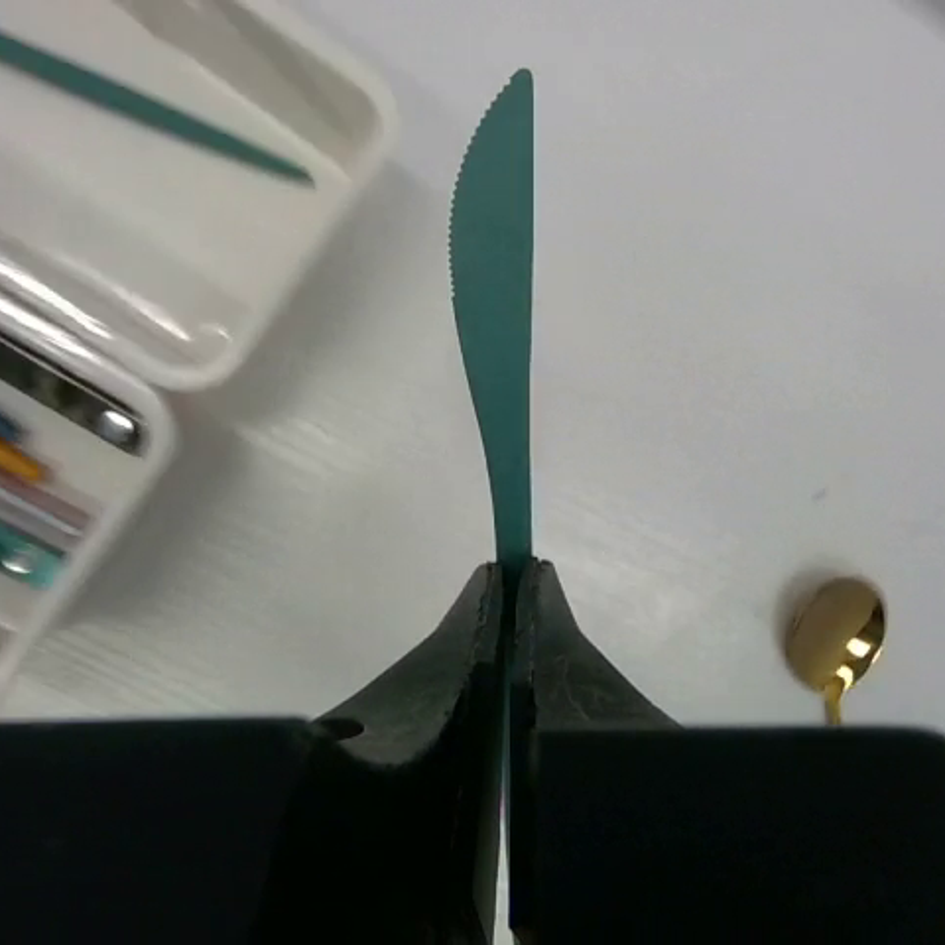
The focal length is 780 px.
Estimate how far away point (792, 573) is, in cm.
28.5
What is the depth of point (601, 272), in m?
0.270
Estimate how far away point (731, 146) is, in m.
0.277
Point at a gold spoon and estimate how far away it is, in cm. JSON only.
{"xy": [837, 638], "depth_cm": 27.7}
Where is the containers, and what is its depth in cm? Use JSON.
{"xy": [315, 119], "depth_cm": 23.8}
